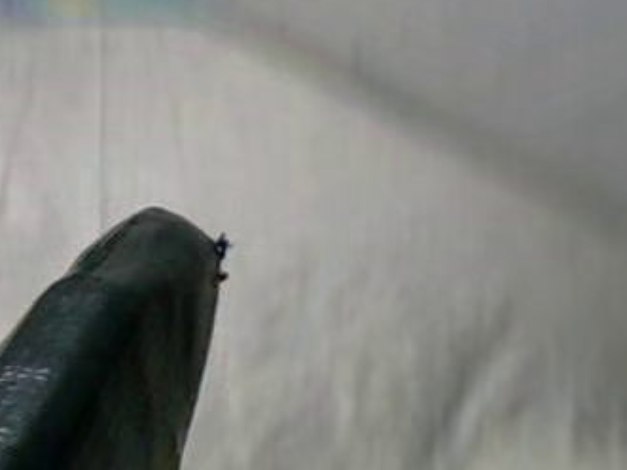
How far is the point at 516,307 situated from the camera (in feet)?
2.965

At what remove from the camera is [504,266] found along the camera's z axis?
991 millimetres

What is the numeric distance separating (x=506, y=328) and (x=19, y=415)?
836mm

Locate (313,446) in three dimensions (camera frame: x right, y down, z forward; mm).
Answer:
(1, 170, 631)

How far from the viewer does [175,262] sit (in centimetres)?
8.8

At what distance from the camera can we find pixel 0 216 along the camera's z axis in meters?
0.795

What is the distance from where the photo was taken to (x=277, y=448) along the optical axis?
619mm

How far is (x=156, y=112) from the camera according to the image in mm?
1117

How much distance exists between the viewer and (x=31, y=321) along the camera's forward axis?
7.3cm

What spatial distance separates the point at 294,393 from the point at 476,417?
0.174 meters

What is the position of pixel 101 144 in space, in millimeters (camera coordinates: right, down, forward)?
(-255, -110, 982)

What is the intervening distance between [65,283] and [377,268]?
827mm

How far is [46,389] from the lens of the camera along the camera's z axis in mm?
65

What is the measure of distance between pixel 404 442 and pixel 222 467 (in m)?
0.160

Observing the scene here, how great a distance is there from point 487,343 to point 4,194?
524 millimetres

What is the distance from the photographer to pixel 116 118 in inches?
41.75

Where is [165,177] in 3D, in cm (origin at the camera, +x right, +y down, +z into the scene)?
(-17.3, -6.9, 95.3)
